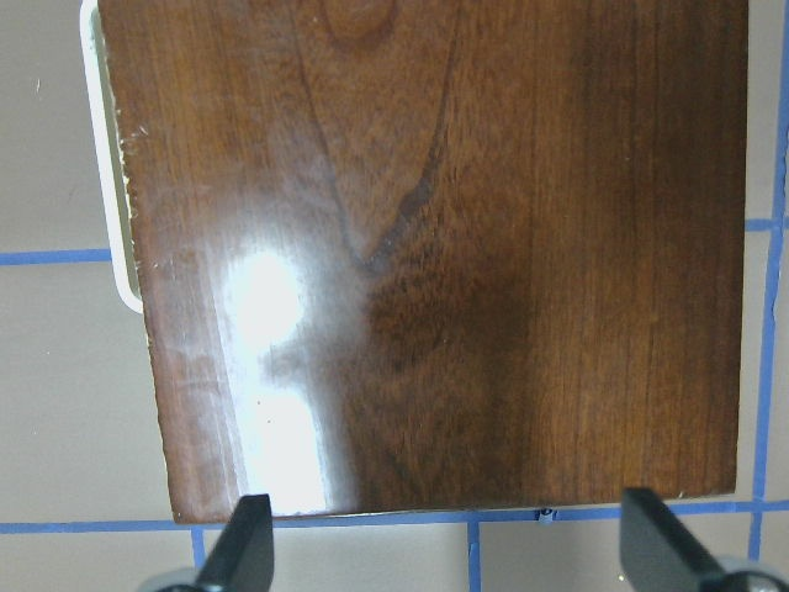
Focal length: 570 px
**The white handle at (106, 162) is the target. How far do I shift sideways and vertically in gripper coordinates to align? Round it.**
16 centimeters left, 11 centimeters up

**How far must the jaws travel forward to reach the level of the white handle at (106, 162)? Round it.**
15 centimeters

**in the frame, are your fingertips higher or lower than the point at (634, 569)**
higher

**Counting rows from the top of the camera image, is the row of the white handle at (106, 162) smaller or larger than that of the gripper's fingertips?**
smaller

